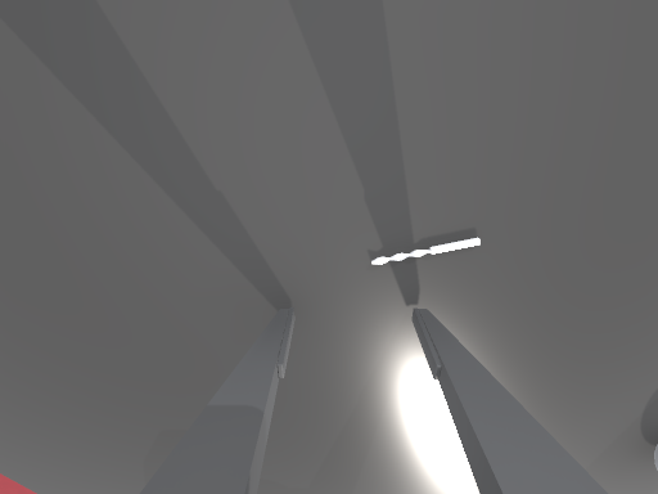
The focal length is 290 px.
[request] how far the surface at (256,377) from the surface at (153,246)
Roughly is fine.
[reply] 8 cm
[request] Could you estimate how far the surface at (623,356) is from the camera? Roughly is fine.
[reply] 17 cm
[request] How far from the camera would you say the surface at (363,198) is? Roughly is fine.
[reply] 13 cm
